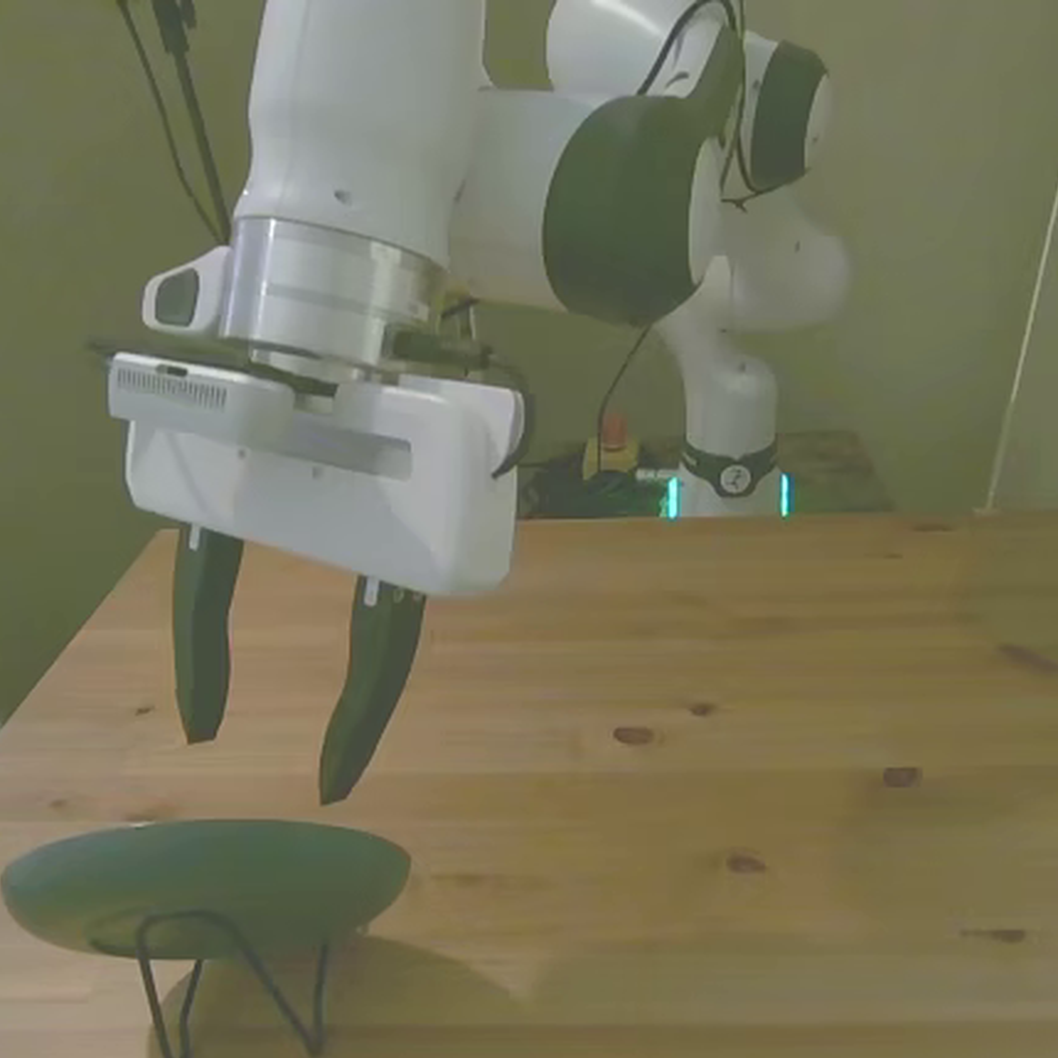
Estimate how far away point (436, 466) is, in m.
0.34
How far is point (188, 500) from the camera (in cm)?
41.7
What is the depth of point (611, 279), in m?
0.41
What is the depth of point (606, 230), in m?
0.40
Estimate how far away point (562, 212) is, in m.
0.40
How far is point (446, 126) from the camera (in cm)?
36.2
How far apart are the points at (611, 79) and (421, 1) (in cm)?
24.8
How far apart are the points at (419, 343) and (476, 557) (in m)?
0.09
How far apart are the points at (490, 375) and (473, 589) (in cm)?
8.0
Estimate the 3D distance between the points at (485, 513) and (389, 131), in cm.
14.4
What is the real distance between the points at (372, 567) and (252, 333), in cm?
9.8
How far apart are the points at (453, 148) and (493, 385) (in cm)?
9.9
